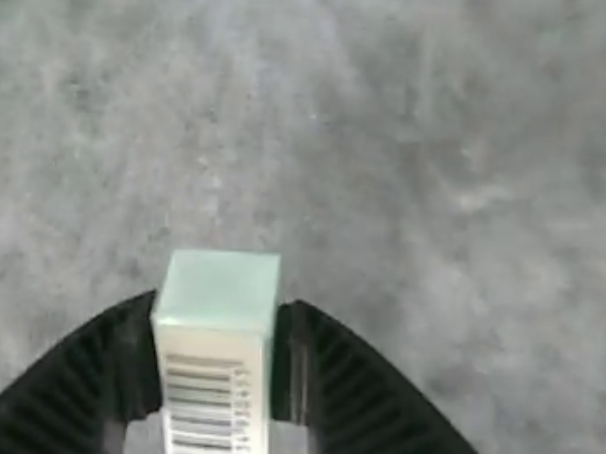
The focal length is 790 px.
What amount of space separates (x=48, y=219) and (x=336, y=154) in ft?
0.18

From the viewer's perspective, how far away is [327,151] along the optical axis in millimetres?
141

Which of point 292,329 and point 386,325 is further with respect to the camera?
point 386,325

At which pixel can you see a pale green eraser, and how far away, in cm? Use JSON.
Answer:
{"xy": [212, 440], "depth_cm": 12.8}

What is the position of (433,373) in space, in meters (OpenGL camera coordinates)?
(0.027, -0.030, -0.165)

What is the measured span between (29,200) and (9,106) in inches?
0.73

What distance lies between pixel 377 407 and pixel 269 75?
0.06 metres

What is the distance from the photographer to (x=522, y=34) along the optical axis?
0.13 metres

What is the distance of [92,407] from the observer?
10.2 cm

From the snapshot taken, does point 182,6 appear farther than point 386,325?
No

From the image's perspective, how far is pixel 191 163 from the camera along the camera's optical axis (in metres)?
0.14

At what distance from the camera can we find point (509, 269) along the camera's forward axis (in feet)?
0.50

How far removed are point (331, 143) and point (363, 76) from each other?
1.3cm

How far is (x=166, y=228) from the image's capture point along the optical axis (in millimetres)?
149

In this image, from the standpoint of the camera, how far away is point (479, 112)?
0.14 metres

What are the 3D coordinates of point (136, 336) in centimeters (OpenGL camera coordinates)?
(-2.5, -1.6, -11.8)

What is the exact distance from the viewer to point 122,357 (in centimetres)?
11.4
